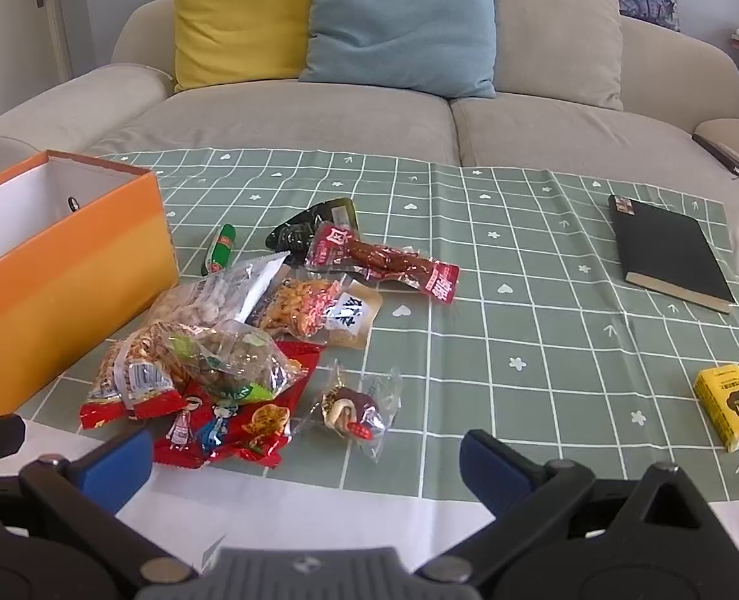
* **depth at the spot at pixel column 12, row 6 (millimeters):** 1741
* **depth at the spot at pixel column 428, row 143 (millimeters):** 749
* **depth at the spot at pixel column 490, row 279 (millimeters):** 444
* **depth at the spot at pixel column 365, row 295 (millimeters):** 399
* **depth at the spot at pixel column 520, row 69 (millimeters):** 990
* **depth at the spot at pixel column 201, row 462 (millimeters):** 255
